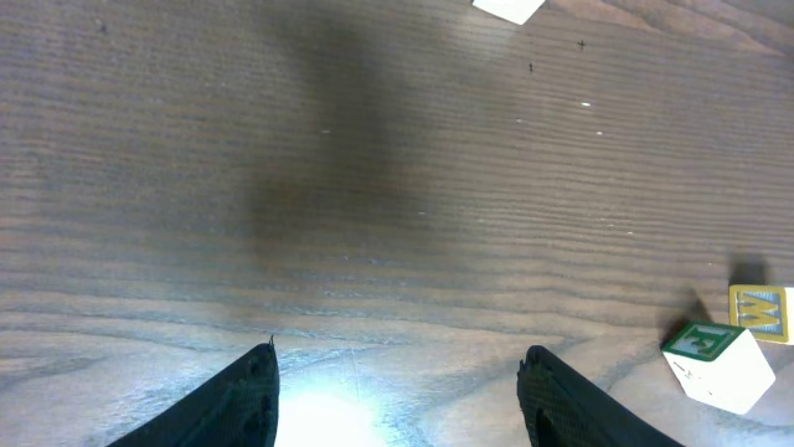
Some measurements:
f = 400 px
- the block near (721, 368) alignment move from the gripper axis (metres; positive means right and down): (0.16, 0.08)
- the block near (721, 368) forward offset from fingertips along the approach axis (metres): 0.07
